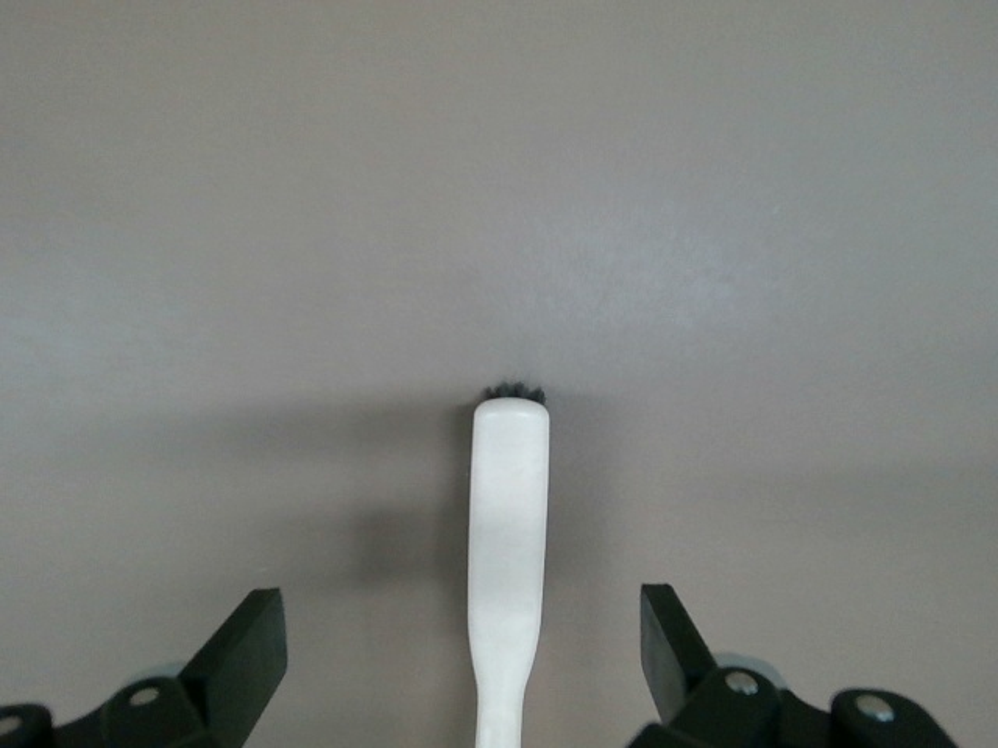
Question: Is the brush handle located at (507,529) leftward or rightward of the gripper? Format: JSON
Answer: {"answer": "right"}

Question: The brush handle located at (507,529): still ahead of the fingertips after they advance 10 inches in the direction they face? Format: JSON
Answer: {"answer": false}

